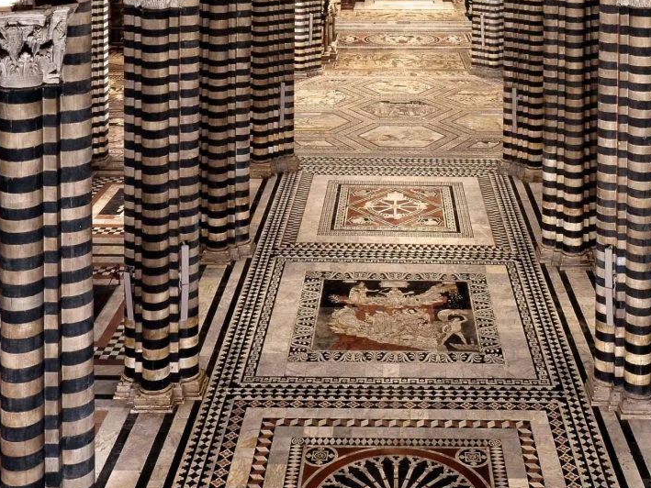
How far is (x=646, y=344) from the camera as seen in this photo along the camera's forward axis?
10745 millimetres

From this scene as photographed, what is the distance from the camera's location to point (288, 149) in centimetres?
2037

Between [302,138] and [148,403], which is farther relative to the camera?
[302,138]

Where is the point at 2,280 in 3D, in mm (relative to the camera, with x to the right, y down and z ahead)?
(-2039, 230, 6968)

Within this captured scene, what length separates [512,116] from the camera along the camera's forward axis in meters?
19.6

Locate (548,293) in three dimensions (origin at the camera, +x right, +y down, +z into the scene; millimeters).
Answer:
(2967, 653, 14314)

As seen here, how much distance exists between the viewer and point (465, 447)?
1043cm

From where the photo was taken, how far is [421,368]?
12.3 metres

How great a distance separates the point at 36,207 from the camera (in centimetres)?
698

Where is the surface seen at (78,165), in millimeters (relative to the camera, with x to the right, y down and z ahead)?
(-1608, -511, 7180)

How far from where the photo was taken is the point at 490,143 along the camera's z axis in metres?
22.5

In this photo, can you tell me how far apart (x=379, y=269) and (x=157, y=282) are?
196 inches

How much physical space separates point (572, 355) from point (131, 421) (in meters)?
5.03

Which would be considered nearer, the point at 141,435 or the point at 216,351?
the point at 141,435

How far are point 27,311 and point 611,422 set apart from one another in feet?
20.7

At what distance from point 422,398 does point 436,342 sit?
61.8 inches

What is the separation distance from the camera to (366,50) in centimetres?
3344

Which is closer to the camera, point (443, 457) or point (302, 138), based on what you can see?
point (443, 457)

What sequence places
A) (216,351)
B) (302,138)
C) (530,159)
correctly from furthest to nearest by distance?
(302,138)
(530,159)
(216,351)

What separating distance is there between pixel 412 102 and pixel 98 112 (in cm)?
904

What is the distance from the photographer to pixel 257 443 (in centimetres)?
1060

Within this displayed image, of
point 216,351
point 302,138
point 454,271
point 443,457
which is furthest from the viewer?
point 302,138

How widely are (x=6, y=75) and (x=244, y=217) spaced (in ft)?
30.0
